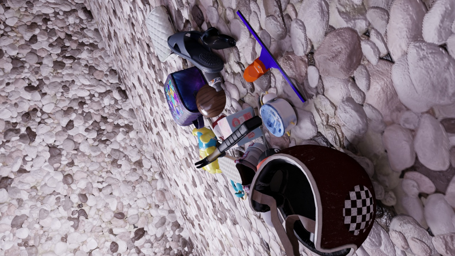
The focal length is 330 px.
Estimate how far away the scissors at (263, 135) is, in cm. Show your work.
Opposite edges: (262, 92), (265, 155)
Real size across the view ≈ 17.3 cm
Apparent size = √((265 - 262)² + (155 - 92)²) = 63 px
Depth = focal length · real size / apparent size = 330 · 17.3 / 63 = 90.6 cm
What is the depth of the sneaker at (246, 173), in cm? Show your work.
Opposite edges: (276, 148), (269, 226)
Real size across the view ≈ 22.8 cm
Apparent size = √((276 - 269)² + (226 - 148)²) = 78 px
Depth = focal length · real size / apparent size = 330 · 22.8 / 78 = 96.5 cm
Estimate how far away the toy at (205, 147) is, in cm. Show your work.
Opposite edges: (202, 127), (215, 173)
Real size across the view ≈ 19.7 cm
Apparent size = √((215 - 202)² + (173 - 127)²) = 48 px
Depth = focal length · real size / apparent size = 330 · 19.7 / 48 = 135.4 cm
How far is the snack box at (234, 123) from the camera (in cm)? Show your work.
Opposite edges: (214, 132), (256, 115)
Real size across the view ≈ 13.5 cm
Apparent size = √((256 - 214)² + (132 - 115)²) = 45 px
Depth = focal length · real size / apparent size = 330 · 13.5 / 45 = 99.0 cm
